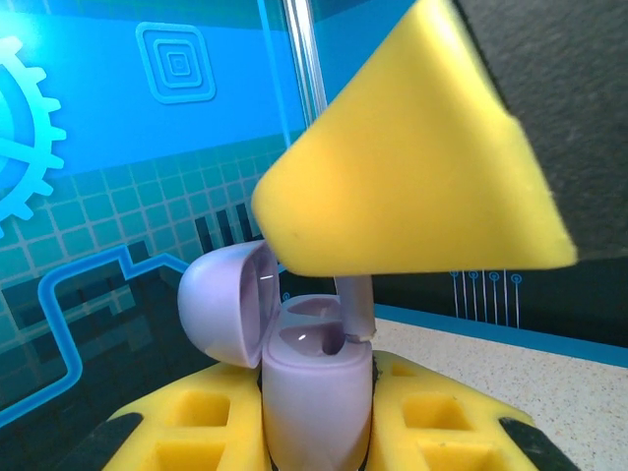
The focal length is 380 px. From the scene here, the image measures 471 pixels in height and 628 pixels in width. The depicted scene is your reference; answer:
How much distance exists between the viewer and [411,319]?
30.76 inches

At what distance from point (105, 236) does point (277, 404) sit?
0.536m

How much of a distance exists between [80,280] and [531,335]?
0.701 m

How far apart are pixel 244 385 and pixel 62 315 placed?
20.50 inches

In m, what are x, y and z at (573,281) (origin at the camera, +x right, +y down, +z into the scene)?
(0.411, 0.073, 0.601)

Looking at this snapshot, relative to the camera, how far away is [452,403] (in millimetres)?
64

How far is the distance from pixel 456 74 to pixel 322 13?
0.802 m

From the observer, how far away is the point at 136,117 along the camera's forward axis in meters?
0.546

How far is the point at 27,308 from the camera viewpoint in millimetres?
455

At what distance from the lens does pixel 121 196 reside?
534mm

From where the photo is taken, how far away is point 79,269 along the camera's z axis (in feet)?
1.627

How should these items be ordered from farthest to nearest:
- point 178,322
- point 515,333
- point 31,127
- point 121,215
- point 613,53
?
point 515,333 → point 178,322 → point 121,215 → point 31,127 → point 613,53

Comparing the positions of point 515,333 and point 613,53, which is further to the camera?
point 515,333

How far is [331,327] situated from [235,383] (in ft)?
0.066

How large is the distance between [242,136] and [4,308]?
0.427 m

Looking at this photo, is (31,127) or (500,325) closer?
(31,127)

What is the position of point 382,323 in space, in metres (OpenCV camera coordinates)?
(0.138, 0.176, 0.773)

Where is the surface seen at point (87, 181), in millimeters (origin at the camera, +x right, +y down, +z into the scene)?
(-299, -71, 500)

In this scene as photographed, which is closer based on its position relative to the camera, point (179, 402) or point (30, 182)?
point (179, 402)

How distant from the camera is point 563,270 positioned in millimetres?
605

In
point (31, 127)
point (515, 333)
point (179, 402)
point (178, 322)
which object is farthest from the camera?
point (515, 333)

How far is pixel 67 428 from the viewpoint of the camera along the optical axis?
48.9cm

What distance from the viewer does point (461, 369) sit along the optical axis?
1.953 feet
